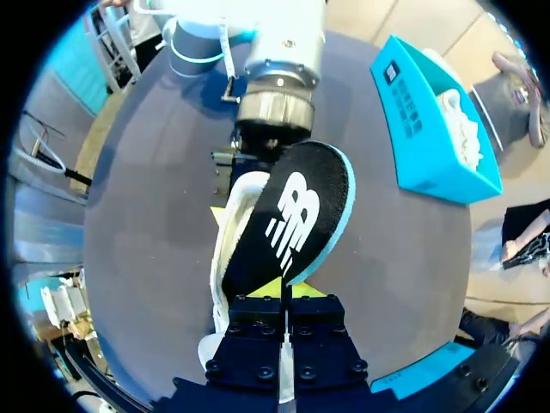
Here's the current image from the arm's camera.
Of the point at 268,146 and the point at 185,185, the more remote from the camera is the point at 185,185.
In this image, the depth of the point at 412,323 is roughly twenty-five centimetres.
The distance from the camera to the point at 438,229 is twenty-nine centimetres.
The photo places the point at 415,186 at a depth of twenty-six centimetres.
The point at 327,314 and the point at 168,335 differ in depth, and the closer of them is the point at 327,314.
